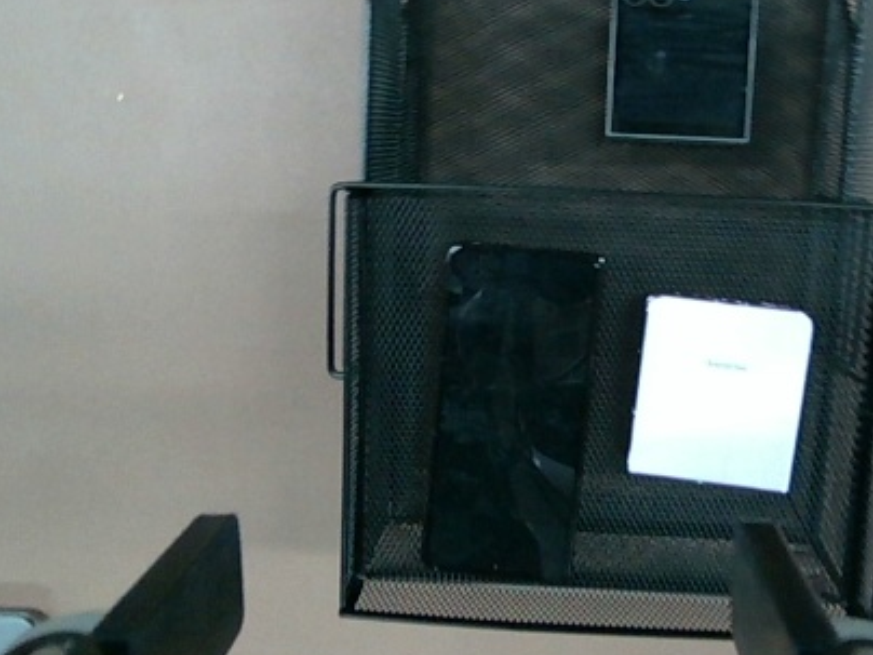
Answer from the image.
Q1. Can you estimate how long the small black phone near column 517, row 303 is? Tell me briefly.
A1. around 15.7 cm

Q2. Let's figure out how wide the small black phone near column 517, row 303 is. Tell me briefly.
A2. Looks like 6.9 cm.

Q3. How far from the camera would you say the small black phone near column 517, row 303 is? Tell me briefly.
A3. 38.2 cm.

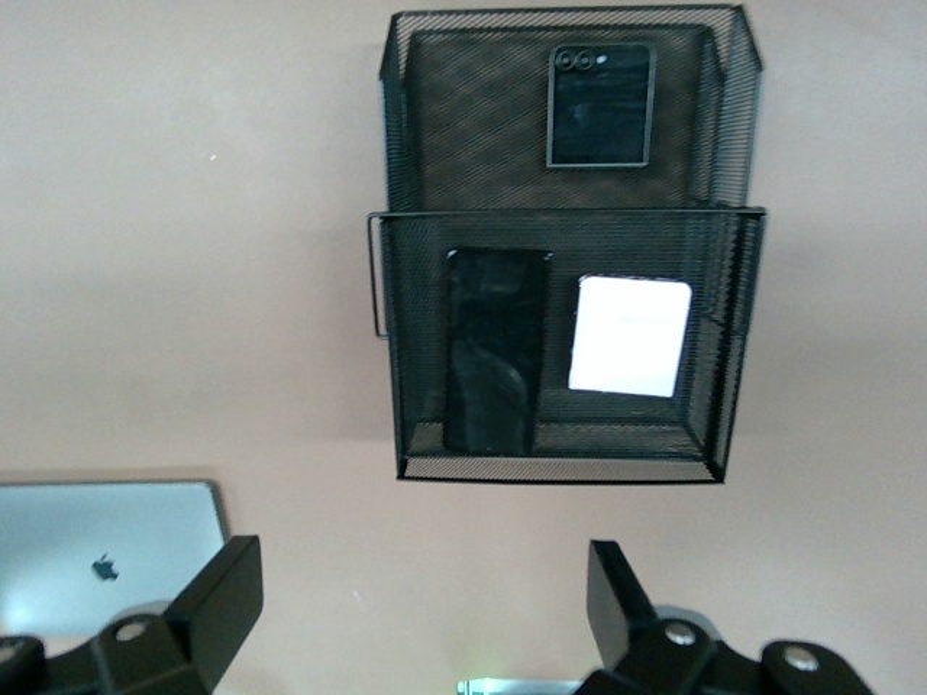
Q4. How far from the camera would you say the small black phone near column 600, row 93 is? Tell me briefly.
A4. 39.6 cm.

